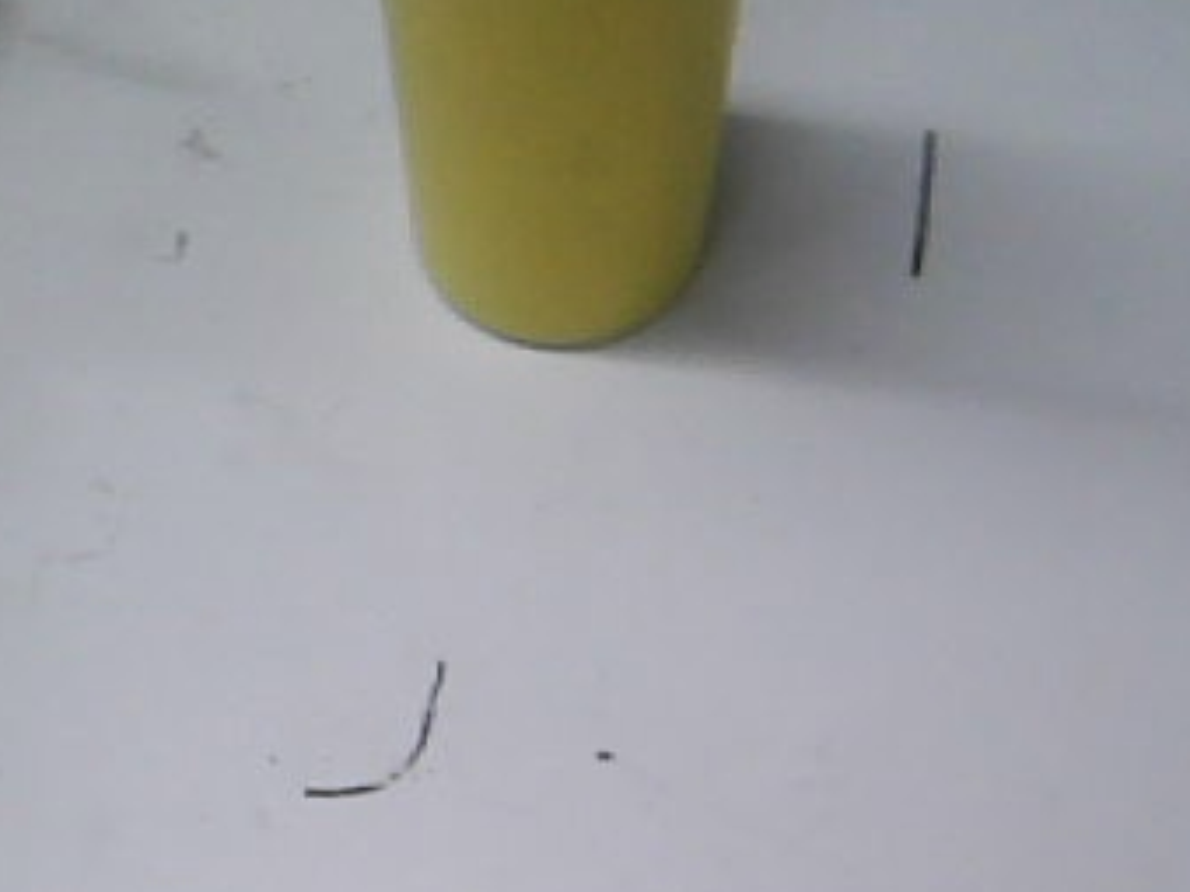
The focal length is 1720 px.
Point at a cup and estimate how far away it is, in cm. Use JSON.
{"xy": [558, 8], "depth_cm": 25.5}
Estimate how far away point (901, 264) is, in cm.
37.0
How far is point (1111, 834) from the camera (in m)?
0.33
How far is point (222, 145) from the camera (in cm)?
37.2
